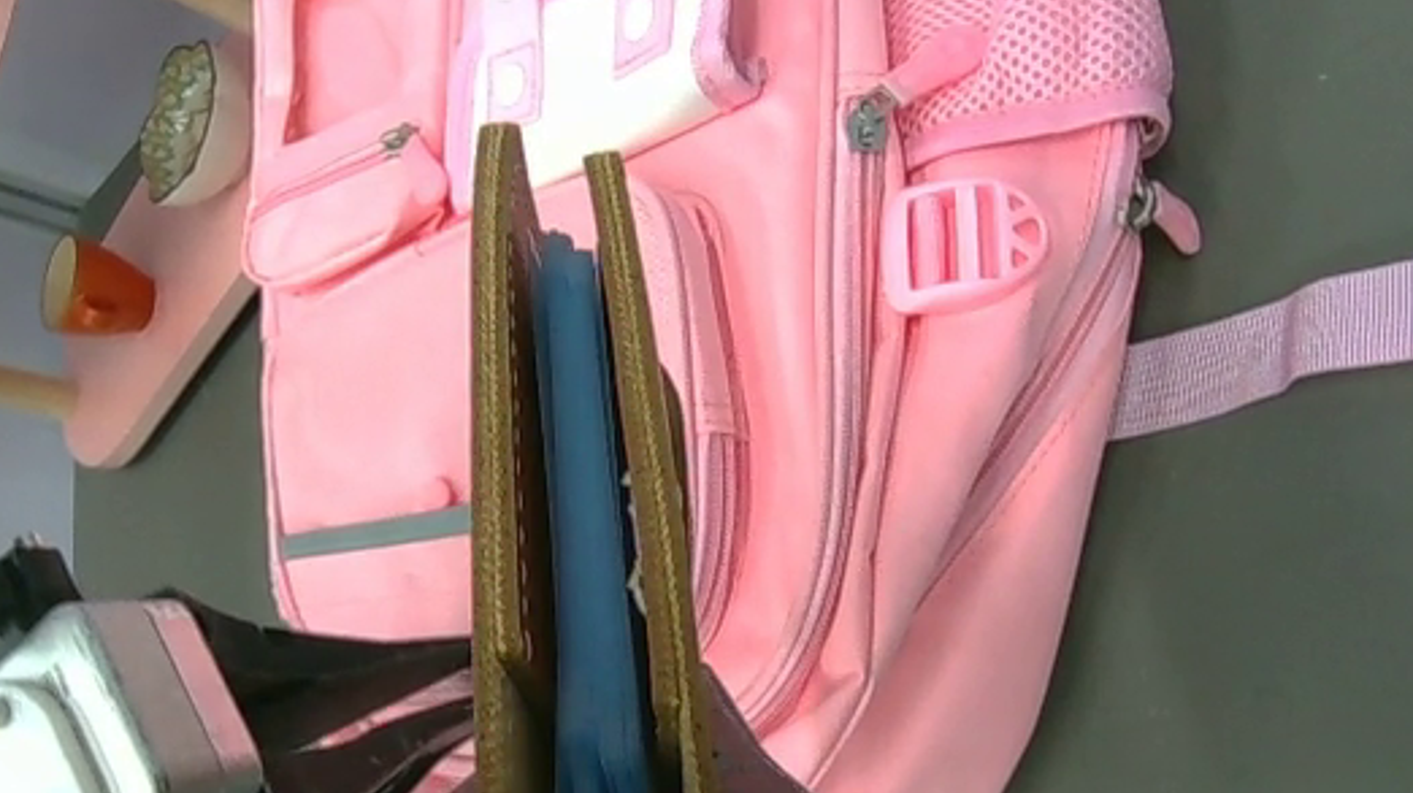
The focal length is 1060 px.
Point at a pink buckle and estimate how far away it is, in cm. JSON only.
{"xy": [959, 242], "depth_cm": 26.9}
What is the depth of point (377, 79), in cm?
40.4
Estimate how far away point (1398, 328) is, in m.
0.258
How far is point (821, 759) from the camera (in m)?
0.277
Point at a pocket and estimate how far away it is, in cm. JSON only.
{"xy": [364, 391], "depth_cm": 38.0}
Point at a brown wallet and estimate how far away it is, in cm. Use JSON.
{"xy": [515, 558], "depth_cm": 8.6}
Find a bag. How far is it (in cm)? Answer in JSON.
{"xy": [881, 106], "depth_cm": 27.6}
